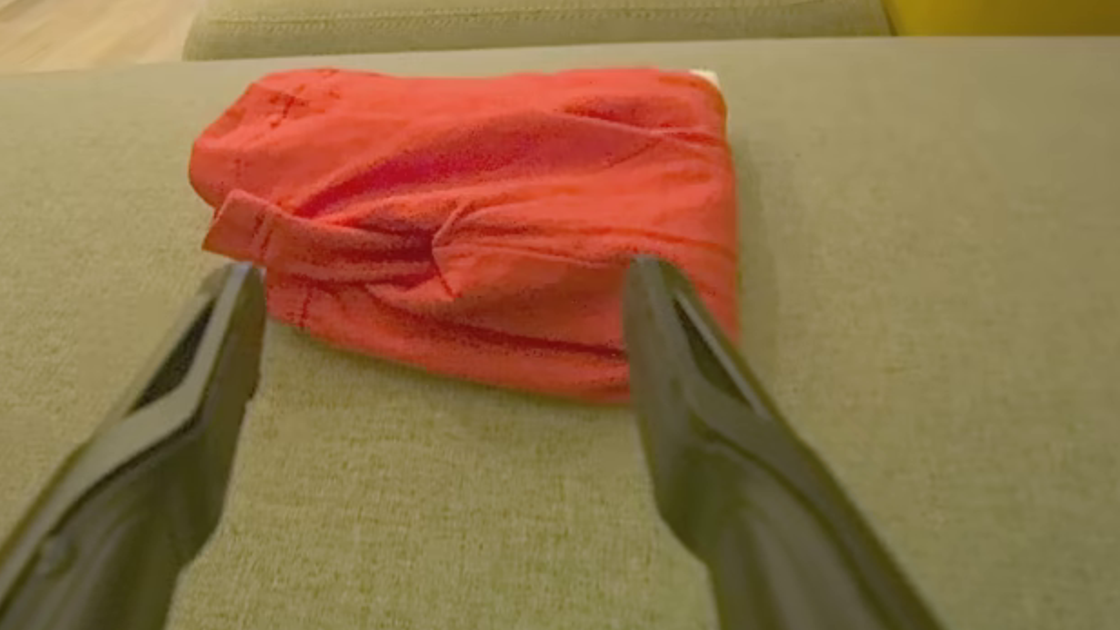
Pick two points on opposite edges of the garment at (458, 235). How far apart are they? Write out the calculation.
Real size ≈ 15.4 cm
Edge pixels: (207, 235), (736, 235)
Size in pixels = 736 - 207 = 529 px
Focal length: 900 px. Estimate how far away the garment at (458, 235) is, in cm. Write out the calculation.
Depth = focal length * real size / size in pixels = 900 * 15.4 / 529 = 26.2 cm
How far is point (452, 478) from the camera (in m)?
0.24
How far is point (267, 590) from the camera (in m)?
0.22
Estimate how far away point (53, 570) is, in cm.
6.9
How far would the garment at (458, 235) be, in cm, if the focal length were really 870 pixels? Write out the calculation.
Depth = focal length * real size / size in pixels = 870 * 15.4 / 529 = 25.3 cm
